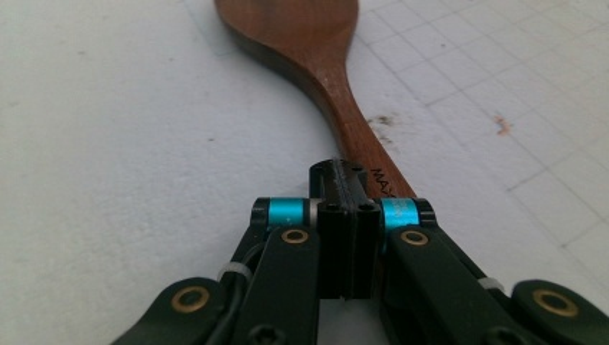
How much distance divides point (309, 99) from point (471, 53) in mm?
89

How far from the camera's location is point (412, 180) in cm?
12.0

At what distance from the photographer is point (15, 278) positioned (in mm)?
104

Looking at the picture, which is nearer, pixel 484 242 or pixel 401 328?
pixel 401 328

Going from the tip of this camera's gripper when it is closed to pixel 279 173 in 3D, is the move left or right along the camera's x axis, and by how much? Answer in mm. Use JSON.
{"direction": "left", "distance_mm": 20}

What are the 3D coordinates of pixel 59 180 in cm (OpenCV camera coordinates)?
(-9.8, 0.3, 12.4)

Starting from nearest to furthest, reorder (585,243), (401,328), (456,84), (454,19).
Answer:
(401,328) → (585,243) → (456,84) → (454,19)

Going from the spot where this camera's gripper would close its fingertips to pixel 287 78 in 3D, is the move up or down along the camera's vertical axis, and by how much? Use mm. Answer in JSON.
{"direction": "up", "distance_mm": 52}

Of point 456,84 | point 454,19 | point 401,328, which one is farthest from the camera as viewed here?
point 454,19

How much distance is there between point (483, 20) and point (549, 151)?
8.8cm

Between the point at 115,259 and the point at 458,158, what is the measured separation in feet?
0.44

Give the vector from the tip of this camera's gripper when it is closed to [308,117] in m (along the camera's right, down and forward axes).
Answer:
(-0.008, -0.032, 0.024)

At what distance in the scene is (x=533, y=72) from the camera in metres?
0.15

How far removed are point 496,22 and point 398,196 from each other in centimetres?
14.1

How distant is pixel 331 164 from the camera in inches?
3.73

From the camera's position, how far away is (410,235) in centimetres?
7.0

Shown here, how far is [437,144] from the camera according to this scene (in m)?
0.13

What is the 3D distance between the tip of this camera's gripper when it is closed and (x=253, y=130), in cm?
4.6

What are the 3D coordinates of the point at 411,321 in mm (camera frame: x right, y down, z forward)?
(22, 30, 63)

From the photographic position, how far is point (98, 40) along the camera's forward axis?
170 millimetres

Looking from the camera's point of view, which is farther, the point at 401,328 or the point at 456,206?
the point at 456,206

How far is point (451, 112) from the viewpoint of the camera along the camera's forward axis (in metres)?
0.14

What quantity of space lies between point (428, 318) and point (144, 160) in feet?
0.39

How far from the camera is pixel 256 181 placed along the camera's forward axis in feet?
0.40

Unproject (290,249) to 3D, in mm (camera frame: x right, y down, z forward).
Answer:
(-3, 16, 65)

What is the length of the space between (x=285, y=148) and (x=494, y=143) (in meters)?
0.09

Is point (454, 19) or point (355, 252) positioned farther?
point (454, 19)
